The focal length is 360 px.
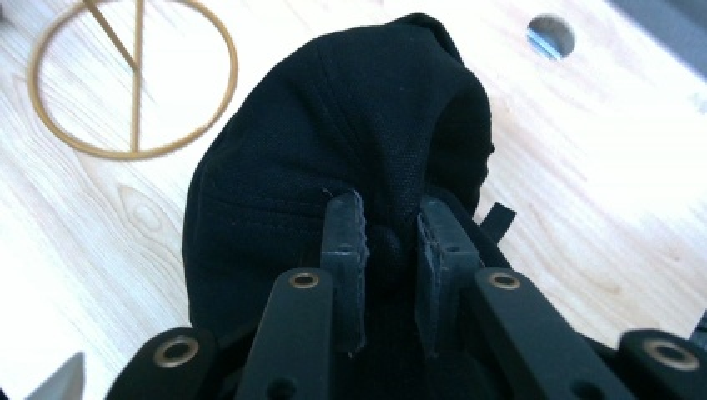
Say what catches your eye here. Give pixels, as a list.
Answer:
- small strap (499, 219)

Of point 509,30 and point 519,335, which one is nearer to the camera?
point 519,335

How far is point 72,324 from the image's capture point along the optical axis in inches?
9.46

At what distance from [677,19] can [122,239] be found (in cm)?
56.1

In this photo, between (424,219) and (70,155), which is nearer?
(424,219)

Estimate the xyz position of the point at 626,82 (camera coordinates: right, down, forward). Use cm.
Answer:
(26.4, -11.3, 34.7)

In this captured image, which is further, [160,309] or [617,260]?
[617,260]

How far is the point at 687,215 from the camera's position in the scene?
0.314 m

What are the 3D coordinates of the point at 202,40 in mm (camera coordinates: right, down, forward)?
(-128, -136, 308)

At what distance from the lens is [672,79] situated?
0.354 m

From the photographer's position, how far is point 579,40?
355 mm

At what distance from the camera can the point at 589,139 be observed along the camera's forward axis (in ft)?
1.065

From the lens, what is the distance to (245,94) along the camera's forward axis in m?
0.299

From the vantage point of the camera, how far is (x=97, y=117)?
0.921 feet

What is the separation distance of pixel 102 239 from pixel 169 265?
0.170 feet

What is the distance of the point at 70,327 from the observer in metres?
0.240

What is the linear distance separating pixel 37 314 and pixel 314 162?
0.810 feet

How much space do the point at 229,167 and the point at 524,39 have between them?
0.339 metres
